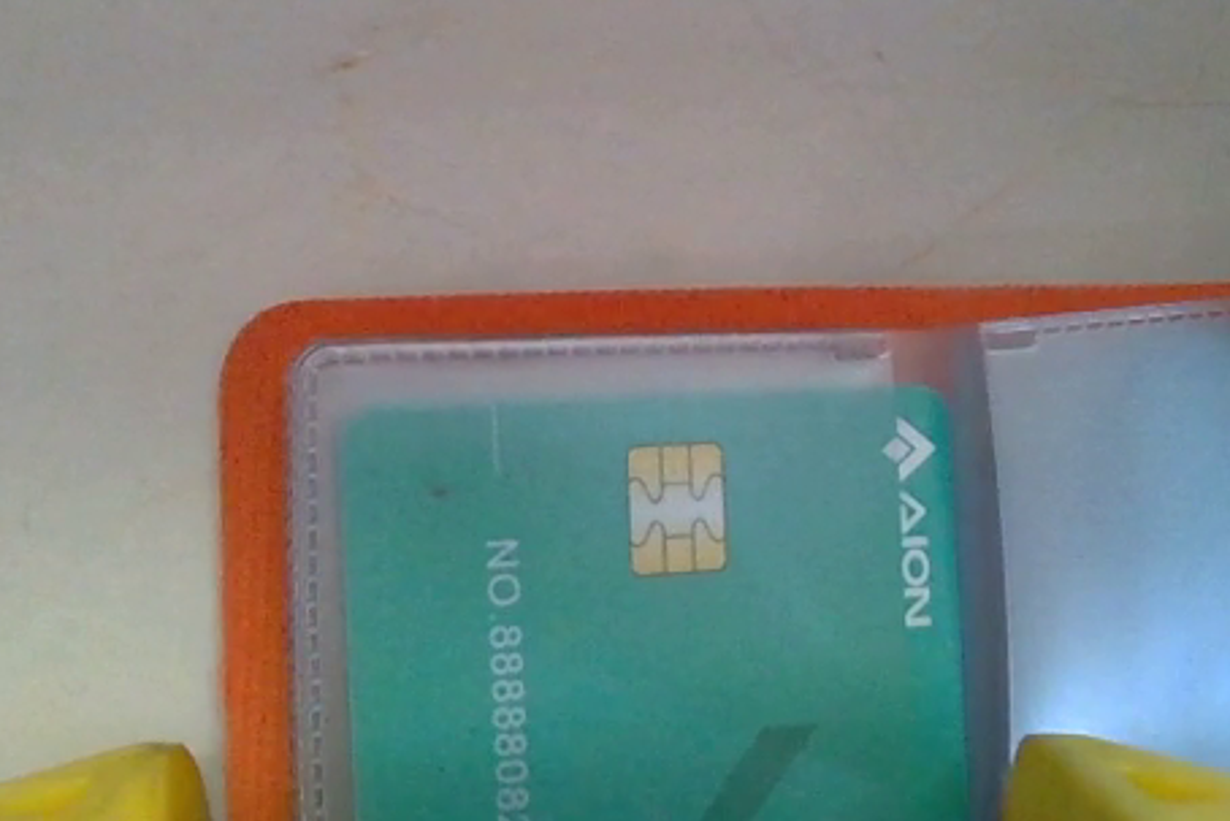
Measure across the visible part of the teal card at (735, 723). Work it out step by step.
True size ≈ 5.3 cm
Endpoints: (353, 739), (962, 715)
Size in the image = √((962 − 353)² + (739 − 715)²) = 609 px
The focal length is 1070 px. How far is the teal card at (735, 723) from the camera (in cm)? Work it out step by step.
Depth = focal length × true size ÷ size in the image = 1070 × 5.3 ÷ 609 = 9.3 cm
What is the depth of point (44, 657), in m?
0.092
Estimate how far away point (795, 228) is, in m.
0.105
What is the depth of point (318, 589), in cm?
9.1
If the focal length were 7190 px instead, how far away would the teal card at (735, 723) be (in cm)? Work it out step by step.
Depth = focal length × true size ÷ size in the image = 7190 × 5.3 ÷ 609 = 62.6 cm
